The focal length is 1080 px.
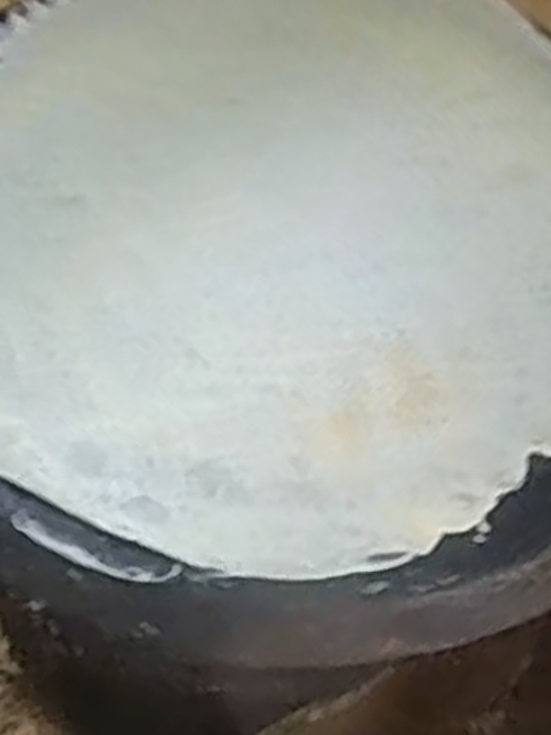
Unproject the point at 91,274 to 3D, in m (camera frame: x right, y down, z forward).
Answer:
(-0.122, -0.060, 0.722)

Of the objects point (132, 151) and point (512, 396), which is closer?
point (512, 396)

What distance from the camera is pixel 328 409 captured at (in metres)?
0.685

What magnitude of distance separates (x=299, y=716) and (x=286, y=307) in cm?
30.3

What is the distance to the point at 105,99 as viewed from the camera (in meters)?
0.807

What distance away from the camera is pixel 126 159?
2.523ft

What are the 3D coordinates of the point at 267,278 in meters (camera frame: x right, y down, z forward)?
(-0.005, -0.057, 0.724)

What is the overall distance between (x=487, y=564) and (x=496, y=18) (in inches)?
19.11

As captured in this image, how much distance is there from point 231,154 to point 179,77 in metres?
0.087

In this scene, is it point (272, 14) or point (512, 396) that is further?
point (272, 14)

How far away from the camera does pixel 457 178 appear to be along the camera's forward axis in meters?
0.799

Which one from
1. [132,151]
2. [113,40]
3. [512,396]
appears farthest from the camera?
[113,40]

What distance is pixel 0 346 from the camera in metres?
0.693

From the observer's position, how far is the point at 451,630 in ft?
2.087

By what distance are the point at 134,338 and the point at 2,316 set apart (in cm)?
8.8

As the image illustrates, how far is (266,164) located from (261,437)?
0.210 metres

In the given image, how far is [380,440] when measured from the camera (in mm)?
676

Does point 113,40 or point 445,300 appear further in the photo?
point 113,40

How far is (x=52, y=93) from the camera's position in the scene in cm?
81.7

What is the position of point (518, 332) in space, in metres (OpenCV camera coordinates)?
(0.163, -0.022, 0.731)

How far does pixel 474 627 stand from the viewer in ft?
2.098

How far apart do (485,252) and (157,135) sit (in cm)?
24.5

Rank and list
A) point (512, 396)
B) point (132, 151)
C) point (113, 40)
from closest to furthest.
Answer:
point (512, 396)
point (132, 151)
point (113, 40)
